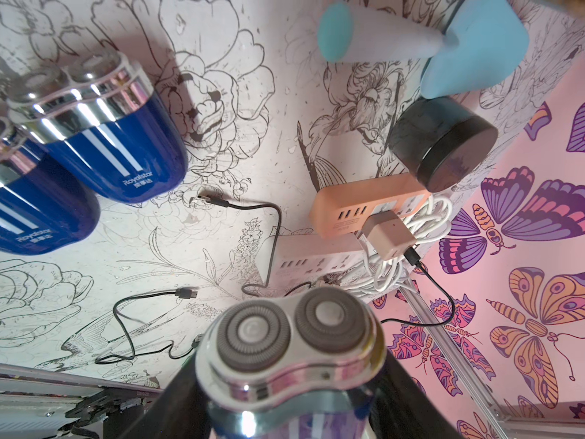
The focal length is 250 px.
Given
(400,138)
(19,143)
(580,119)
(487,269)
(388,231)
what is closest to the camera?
(19,143)

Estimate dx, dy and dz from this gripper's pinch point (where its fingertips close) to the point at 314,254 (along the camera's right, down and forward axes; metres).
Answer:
(0.026, -0.009, 0.207)

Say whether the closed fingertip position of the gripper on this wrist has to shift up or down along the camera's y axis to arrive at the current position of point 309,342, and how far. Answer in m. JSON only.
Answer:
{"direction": "up", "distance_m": 0.018}

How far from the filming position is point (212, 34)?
0.130 meters

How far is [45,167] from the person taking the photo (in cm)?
11.8

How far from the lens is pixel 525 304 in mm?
507

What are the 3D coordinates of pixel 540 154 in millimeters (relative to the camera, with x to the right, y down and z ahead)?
(400, -98, 393)

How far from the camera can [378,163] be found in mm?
275

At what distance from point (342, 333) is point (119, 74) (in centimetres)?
12.7

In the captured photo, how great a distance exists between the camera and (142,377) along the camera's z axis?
1.425 ft

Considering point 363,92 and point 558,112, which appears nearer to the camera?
point 363,92

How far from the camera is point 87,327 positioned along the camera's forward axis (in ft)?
0.873

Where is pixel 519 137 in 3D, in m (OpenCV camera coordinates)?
(0.382, -0.130, 0.409)

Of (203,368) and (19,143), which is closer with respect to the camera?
(203,368)

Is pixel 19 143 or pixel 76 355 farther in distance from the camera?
pixel 76 355

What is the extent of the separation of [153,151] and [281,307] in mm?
104

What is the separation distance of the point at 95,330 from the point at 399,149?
1.215ft

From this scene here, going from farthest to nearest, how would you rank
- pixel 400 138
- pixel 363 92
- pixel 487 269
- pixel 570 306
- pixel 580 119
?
pixel 487 269 → pixel 570 306 → pixel 580 119 → pixel 400 138 → pixel 363 92

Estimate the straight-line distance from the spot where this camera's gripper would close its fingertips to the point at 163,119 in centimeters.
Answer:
12.1

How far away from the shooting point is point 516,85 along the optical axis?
0.281 metres

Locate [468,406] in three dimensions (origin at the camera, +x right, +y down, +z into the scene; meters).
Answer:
(0.496, 0.491, 0.697)

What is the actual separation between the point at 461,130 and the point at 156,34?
0.222 meters

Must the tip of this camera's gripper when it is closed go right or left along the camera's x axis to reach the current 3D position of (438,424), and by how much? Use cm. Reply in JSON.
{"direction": "right", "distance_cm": 3.2}

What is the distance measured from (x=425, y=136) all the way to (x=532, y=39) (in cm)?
15.5

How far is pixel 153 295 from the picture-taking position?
0.883 ft

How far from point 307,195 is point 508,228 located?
18.35 inches

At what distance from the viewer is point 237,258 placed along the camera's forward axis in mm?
291
